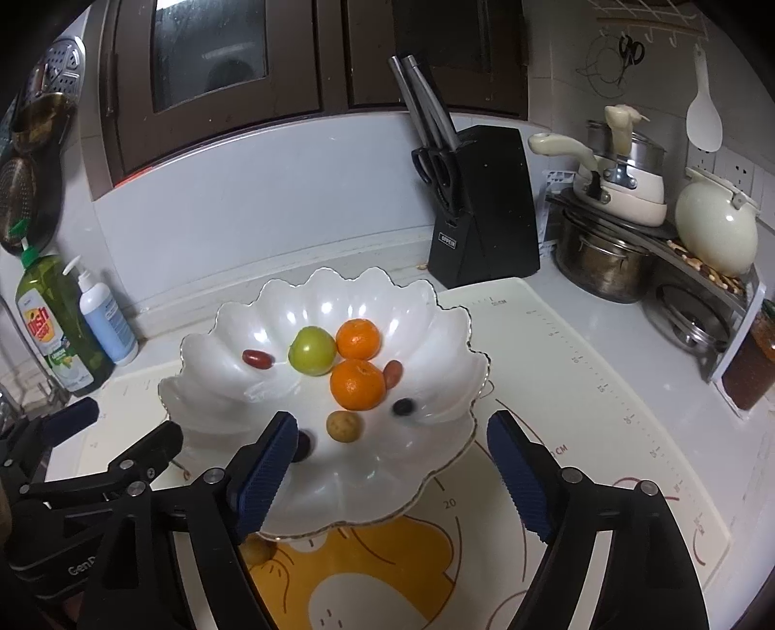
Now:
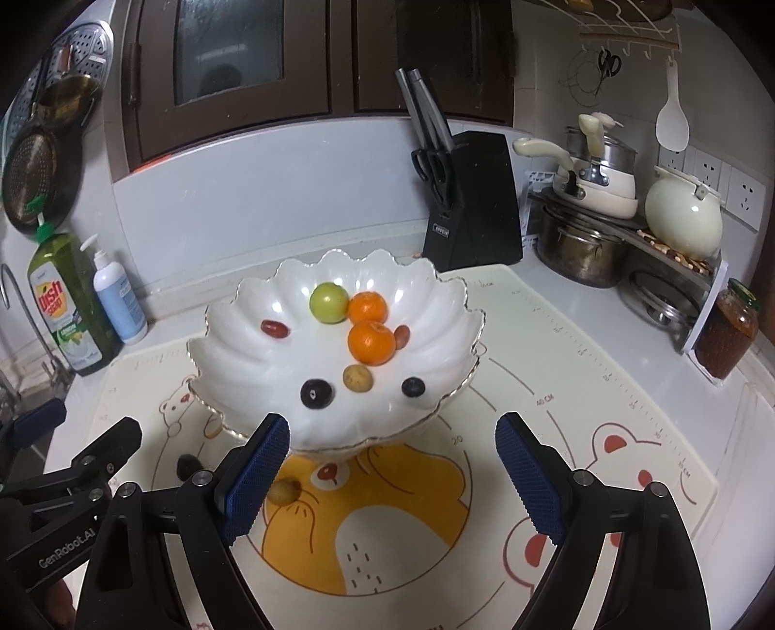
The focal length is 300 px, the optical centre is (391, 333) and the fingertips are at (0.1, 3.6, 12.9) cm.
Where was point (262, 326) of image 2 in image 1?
[244, 356]
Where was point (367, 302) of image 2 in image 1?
[357, 333]
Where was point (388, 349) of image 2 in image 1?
[376, 394]
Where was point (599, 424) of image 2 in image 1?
[617, 479]
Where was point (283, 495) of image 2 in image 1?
[255, 556]
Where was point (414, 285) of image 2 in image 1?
[411, 313]
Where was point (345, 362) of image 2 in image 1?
[328, 409]
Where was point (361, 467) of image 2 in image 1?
[340, 530]
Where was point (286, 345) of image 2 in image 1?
[269, 379]
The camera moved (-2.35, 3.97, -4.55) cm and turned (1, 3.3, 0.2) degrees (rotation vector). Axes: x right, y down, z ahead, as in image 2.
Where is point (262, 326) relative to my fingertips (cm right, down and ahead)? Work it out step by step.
Same point in image 1: (244, 356)
Lens distortion: too large to triangulate
Depth ~ 32.9 cm
Right of the camera ~ -15.1 cm
Down from the camera ~ -0.8 cm
Offset = (right, down, depth) - fingertips = (-15.1, -0.8, 32.9) - (0.1, 3.6, 12.9) = (-15.2, -4.4, 20.0) cm
Between the fingers? no
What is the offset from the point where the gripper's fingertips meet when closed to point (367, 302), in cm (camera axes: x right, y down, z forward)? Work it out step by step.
Same point in image 1: (357, 333)
Lens distortion: small
Corrected for the turn = (357, 333) rotated by (-1, -3.3, -0.2) degrees = (339, 338)
Shift in y = 338 - 302 = 36 px
Pixels from centre = 338 - 333 = 5 px
Depth = (focal length * move down - pixels from centre * move ahead) / shift = (300 * 3.97 - 5 * (-4.55)) / 36 = (1191 - (-22.75)) / 36 = 1213.75 / 36 = 33.7 cm
Right of the camera = (x - centre x) * depth / focal length = (367 - 391) * 33.7 / 300 = -2.7 cm
Down from the camera = (y - centre y) * depth / focal length = (302 - 333) * 33.7 / 300 = -3.5 cm
Offset = (right, down, depth) - fingertips = (-2.7, -3.5, 33.7) - (0.1, 3.6, 12.9) = (-2.8, -7.1, 20.8) cm
Between the fingers? no
